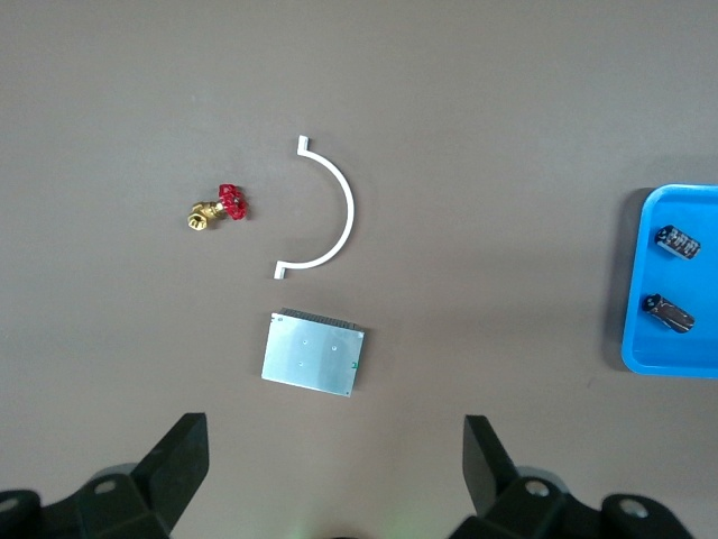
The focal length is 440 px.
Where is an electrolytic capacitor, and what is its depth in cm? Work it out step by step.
Position in the image: (656, 305)
Opposite edges: (645, 298), (691, 328)
Size in the image = √((691 − 645)² + (328 − 298)²) = 55 px
Actual size ≈ 7.2 cm
Distance = focal length × actual size ÷ size in the image = 440 × 7.2 ÷ 55 = 57.6 cm
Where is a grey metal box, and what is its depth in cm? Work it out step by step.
Position in the image: (312, 353)
Opposite edges: (267, 341), (358, 361)
Size in the image = √((358 − 267)² + (361 − 341)²) = 93 px
Actual size ≈ 13.0 cm
Distance = focal length × actual size ÷ size in the image = 440 × 13.0 ÷ 93 = 61.5 cm
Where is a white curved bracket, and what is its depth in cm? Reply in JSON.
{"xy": [303, 151], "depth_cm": 57.7}
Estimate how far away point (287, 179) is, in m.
0.607
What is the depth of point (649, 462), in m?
0.661
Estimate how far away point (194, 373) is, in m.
0.658
